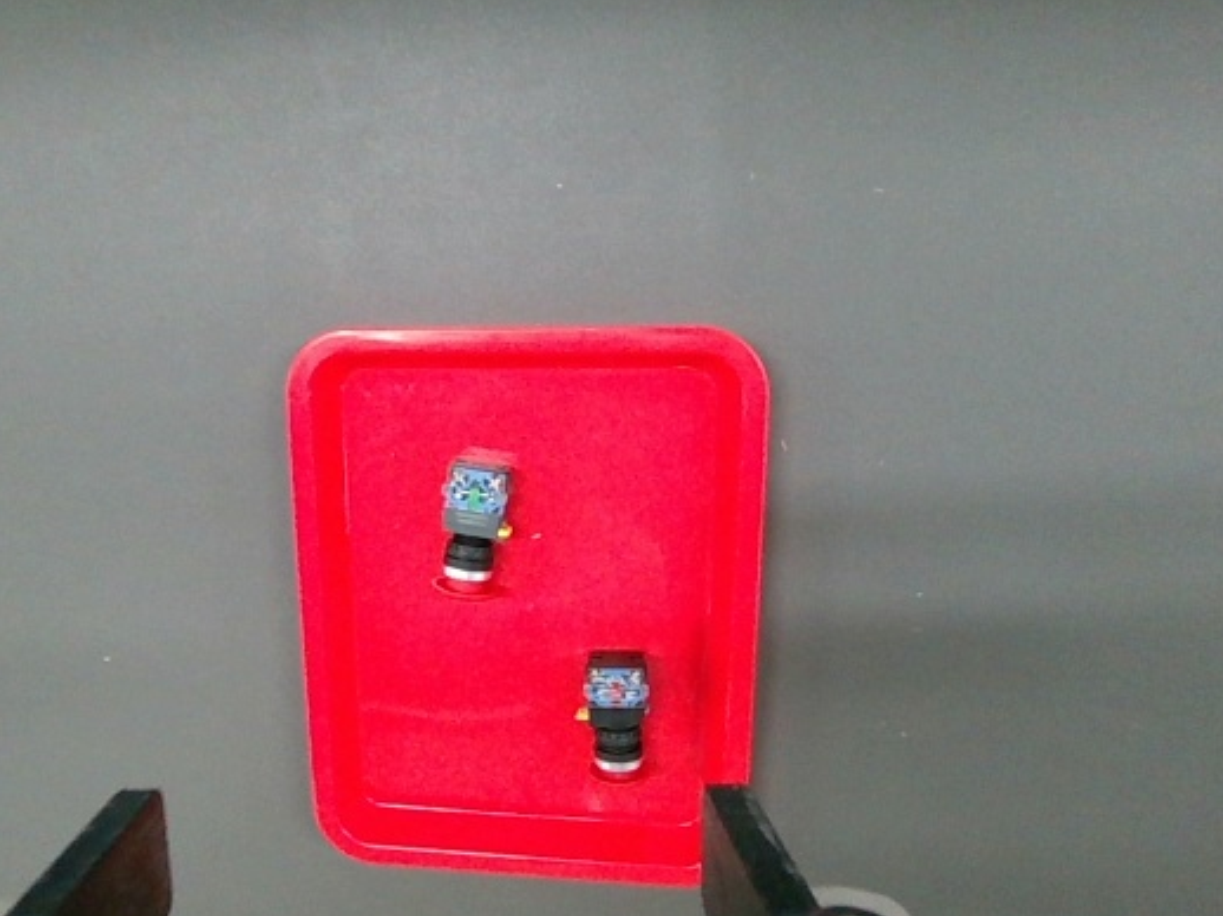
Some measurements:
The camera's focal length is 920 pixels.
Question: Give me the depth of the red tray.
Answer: The depth is 577 millimeters.

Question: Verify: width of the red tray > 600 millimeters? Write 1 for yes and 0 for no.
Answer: 0

